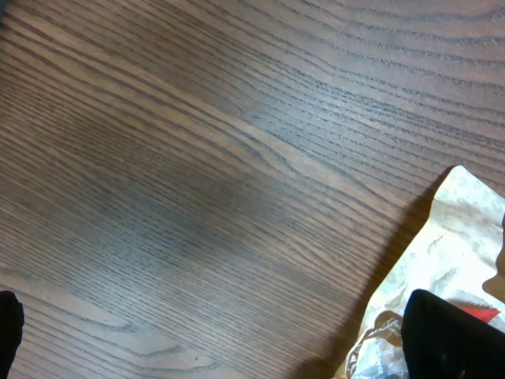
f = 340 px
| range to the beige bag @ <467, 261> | 19.0 centimeters |
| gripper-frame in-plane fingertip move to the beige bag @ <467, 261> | right by 15.0 centimeters; down by 4.7 centimeters |
